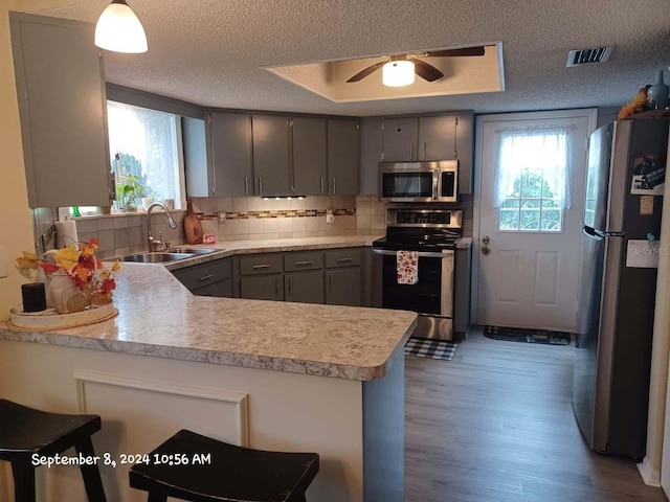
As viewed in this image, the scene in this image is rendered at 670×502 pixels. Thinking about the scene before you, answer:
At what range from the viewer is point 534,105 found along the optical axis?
390 centimetres

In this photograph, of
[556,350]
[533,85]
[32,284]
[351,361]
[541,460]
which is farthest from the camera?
[556,350]

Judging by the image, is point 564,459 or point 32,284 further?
point 564,459

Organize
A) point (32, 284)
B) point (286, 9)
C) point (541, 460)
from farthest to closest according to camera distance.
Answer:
1. point (541, 460)
2. point (286, 9)
3. point (32, 284)

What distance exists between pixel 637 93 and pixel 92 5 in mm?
3492

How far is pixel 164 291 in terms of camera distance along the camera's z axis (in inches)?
80.9

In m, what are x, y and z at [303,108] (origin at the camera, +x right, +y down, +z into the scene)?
(-0.27, -1.22, 4.03)

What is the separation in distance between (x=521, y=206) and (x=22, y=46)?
12.9 feet

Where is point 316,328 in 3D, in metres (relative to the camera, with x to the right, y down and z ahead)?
(-0.06, 0.24, 1.45)

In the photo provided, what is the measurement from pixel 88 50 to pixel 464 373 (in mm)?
3006

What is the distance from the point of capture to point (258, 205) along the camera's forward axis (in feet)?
14.8

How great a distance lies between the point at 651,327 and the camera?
87.2 inches

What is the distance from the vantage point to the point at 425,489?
2141 mm

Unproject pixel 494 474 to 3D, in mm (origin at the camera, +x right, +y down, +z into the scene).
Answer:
(765, 1070, 2252)

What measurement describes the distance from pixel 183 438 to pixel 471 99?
3281 mm

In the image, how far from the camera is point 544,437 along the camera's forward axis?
257cm

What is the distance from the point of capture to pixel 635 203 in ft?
7.05

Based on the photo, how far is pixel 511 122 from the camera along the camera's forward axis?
4.29 m

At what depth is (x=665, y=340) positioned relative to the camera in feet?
6.86

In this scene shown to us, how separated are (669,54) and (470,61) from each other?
1.29m

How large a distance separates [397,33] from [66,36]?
52.1 inches

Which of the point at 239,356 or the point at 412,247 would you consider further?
the point at 412,247

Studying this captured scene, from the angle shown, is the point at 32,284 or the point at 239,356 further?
the point at 32,284
